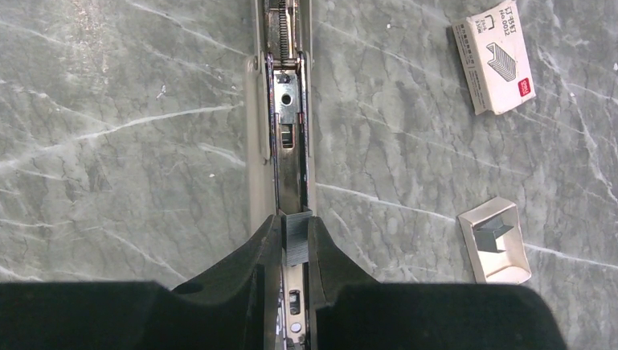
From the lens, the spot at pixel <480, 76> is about 18cm away.
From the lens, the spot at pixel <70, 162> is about 16cm away.
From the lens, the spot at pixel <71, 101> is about 16cm away.
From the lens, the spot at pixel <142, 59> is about 16cm away.
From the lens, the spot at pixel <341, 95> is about 18cm away.
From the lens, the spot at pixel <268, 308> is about 8cm away.
